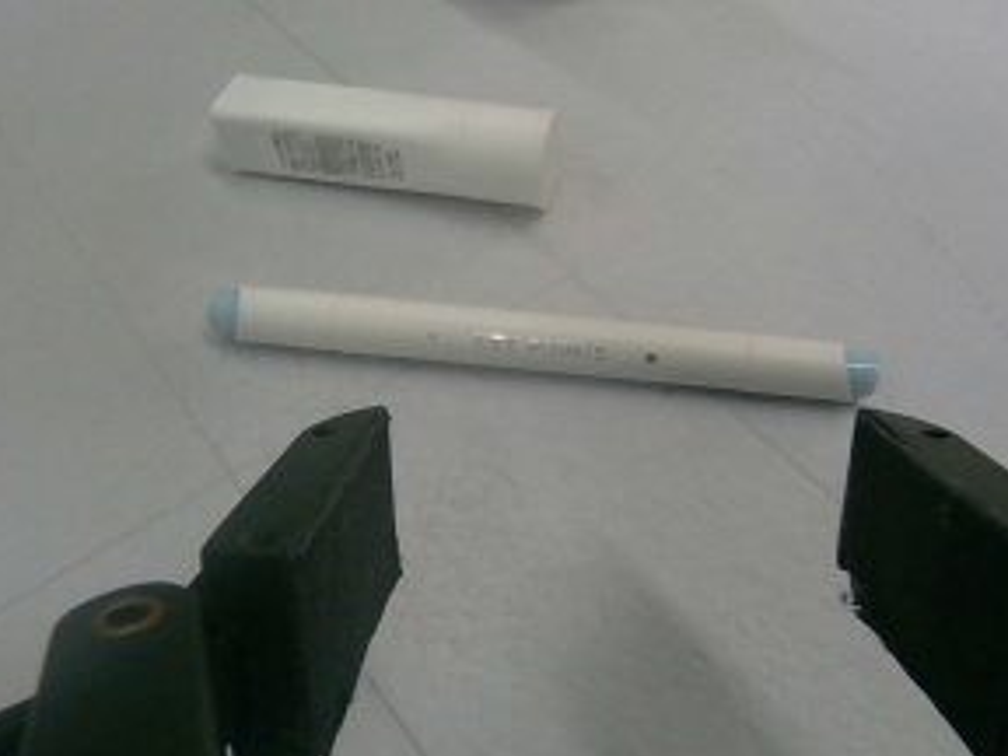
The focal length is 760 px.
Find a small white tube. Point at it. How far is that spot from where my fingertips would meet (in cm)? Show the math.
Where the fingertips would meet: at (611, 463), depth ≈ 11.2 cm
Small white tube: at (320, 131), depth ≈ 19.1 cm
Forward = object depth - fingertip depth = 19.1 - 11.2 = 7.9 cm
Right of the fingertips ≈ -6.7 cm
Down from the fingertips ≈ -7.9 cm
Distance = sqrt(forward^2 + right^2 + down^2) = sqrt(7.9^2 + (-6.7)^2 + (-7.9)^2) = 13.0 cm
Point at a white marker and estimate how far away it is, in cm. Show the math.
Pixel: (260, 316)
Opposite edges: (212, 310), (877, 375)
Apparent size = sqrt((877 - 212)^2 + (375 - 310)^2) = 668 px
Physical size ≈ 14.6 cm
Depth = focal length * physical size / apparent size = 760 * 14.6 / 668 = 16.6 cm
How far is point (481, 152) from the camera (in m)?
0.188
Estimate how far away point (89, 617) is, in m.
0.064
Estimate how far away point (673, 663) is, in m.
0.138
